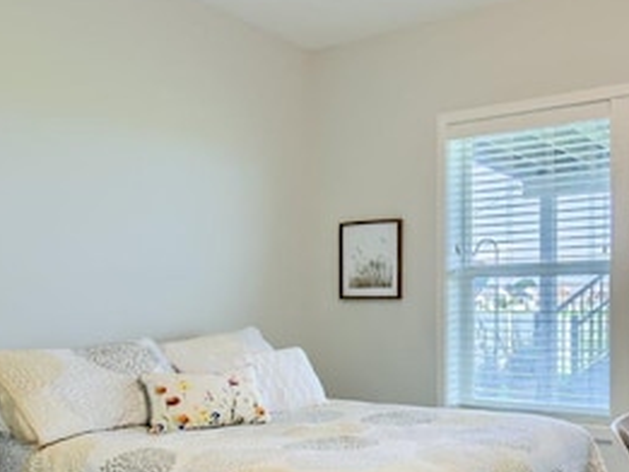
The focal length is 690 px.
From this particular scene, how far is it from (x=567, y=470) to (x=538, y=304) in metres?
1.16

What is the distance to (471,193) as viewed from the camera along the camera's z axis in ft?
12.0

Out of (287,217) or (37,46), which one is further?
(287,217)

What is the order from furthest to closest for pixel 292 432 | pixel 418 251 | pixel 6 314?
pixel 418 251
pixel 6 314
pixel 292 432

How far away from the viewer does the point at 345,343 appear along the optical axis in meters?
4.12

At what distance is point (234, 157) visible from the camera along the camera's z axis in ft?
13.4

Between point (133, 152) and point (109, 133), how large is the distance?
0.13m

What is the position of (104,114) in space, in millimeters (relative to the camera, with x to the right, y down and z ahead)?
(-883, -522, 3572)

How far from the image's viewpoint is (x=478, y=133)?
3.59 meters

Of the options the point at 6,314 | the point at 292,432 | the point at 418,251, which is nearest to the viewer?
the point at 292,432

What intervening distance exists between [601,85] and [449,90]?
0.87 m

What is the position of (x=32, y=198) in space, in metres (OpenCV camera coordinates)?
(-1.11, -0.13, 3.31)

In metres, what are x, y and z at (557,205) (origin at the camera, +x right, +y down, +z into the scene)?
(1.21, -0.16, 3.28)

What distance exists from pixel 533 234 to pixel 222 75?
6.14 ft

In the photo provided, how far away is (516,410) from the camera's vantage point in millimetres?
3301

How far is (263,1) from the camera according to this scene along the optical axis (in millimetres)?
3898

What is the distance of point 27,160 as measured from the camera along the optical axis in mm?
3316

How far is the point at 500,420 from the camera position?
258 cm

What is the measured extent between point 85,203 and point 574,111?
2.27 metres

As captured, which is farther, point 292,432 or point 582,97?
point 582,97

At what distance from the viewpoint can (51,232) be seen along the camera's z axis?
11.0 feet

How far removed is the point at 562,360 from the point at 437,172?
1226mm

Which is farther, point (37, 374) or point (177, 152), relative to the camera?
point (177, 152)
